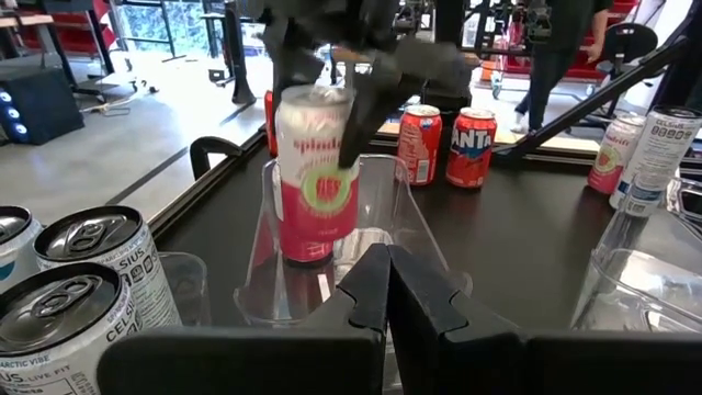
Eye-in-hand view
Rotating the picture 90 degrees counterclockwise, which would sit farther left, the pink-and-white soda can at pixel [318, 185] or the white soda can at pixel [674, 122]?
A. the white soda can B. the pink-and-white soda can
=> A
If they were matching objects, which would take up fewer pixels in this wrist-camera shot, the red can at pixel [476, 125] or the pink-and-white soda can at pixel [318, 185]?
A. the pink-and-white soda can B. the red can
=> B
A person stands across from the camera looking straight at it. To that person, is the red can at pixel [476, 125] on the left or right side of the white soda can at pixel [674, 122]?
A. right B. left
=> A
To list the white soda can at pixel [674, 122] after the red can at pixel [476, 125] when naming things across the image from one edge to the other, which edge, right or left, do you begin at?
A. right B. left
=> B
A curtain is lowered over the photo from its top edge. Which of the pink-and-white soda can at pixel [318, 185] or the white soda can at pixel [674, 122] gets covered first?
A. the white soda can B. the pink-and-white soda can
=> A
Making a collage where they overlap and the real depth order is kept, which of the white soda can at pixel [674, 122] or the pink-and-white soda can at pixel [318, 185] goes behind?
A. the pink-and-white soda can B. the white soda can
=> B
